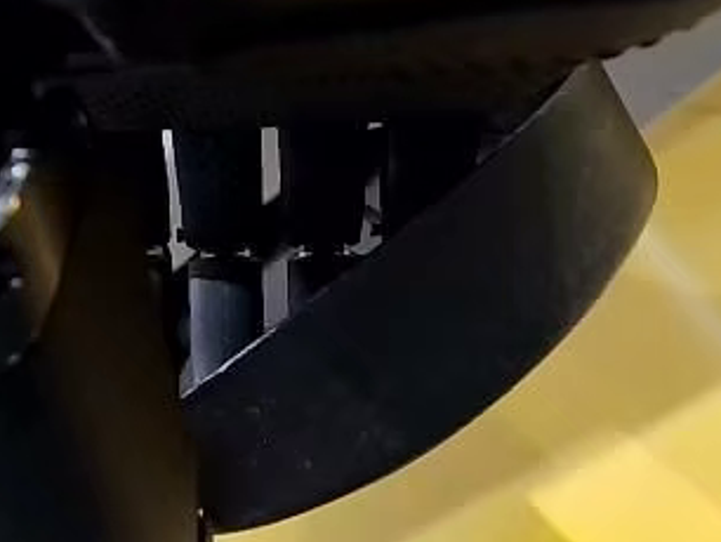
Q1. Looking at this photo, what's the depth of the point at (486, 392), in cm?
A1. From where the picture was taken, the point at (486, 392) is about 10.1 centimetres away.

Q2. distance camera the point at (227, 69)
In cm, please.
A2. The estimated depth of the point at (227, 69) from the camera is 6.0 centimetres.

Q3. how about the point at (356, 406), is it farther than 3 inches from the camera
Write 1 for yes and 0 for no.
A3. 1

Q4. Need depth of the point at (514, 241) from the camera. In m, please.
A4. The point at (514, 241) lies at roughly 0.100 metres from the camera.

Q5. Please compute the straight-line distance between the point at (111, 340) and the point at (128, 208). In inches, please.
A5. A string stretched from the point at (111, 340) to the point at (128, 208) would measure 0.5 inches.

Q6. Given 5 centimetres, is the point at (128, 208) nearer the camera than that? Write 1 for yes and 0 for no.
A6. 0

